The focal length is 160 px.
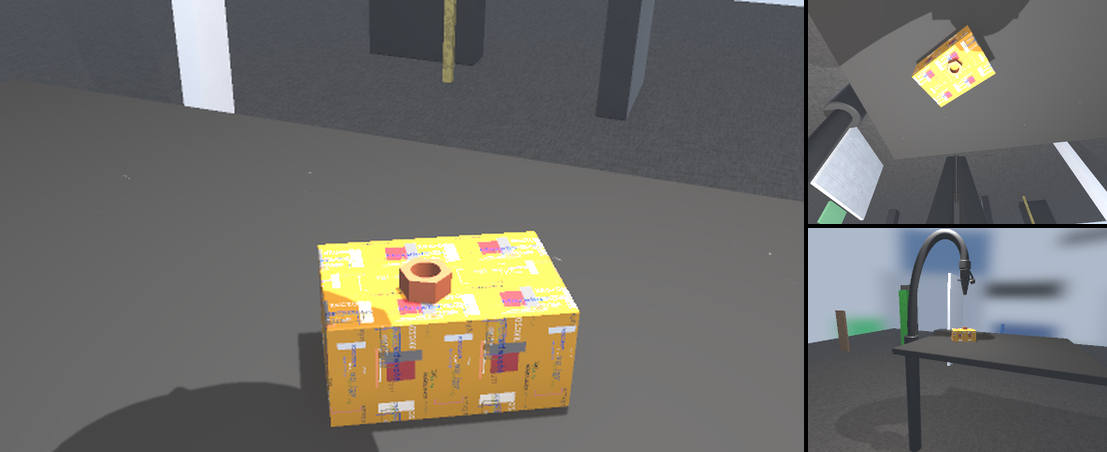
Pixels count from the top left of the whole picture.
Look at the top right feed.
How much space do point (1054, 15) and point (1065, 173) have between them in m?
2.60

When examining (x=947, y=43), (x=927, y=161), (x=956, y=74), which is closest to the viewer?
(x=956, y=74)

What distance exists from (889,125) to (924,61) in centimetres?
24.1

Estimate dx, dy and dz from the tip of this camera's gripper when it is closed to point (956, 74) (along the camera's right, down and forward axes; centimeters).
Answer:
(0.0, -11.1, 15.7)

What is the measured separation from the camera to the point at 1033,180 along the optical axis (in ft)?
7.62

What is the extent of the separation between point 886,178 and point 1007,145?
81.45 inches

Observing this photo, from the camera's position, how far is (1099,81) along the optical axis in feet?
1.34

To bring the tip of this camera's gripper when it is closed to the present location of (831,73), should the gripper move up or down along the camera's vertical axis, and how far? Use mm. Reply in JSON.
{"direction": "up", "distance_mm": 329}

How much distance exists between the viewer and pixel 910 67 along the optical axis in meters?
0.36

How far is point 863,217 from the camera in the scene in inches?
57.24

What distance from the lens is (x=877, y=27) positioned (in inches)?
12.08

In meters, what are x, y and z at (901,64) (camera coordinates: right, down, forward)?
(-0.128, -0.108, 0.354)

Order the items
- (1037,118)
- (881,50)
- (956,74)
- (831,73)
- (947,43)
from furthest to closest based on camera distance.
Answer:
(831,73) → (1037,118) → (881,50) → (947,43) → (956,74)

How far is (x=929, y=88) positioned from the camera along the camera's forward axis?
32.2 centimetres

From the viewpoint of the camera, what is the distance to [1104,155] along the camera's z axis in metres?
2.01

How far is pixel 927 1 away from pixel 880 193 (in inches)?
107.95

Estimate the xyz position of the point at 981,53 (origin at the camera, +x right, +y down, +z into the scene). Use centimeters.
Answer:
(4.4, -10.6, 28.2)

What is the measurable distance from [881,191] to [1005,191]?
1882 millimetres

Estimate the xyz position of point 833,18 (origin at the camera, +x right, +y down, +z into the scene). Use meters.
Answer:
(-0.235, -0.176, 0.295)

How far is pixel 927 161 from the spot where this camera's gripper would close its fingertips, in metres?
1.89

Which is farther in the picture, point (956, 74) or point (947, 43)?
point (947, 43)

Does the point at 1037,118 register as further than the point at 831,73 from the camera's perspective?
No

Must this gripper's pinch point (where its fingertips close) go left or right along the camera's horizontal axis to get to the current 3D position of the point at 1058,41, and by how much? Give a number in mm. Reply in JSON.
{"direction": "right", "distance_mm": 222}

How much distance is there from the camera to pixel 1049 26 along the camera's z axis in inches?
12.64

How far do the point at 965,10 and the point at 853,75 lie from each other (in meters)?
0.29

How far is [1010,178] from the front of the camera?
225.8cm

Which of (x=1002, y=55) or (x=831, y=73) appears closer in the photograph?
(x=1002, y=55)
